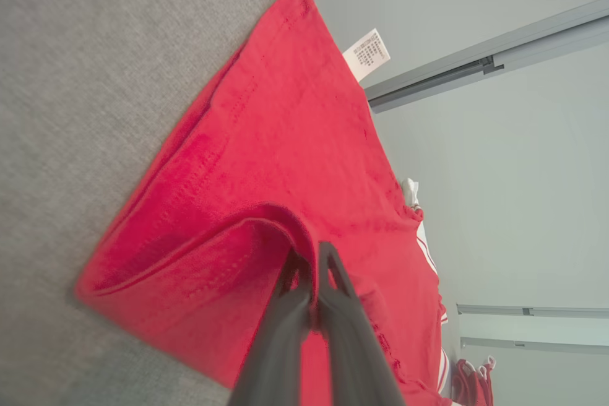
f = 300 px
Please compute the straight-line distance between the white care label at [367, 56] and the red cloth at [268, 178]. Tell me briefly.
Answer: Close to 14.2 cm.
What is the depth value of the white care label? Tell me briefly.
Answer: 23.5 cm, roughly.
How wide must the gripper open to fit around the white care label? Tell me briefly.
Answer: Best guess: 3.1 cm.
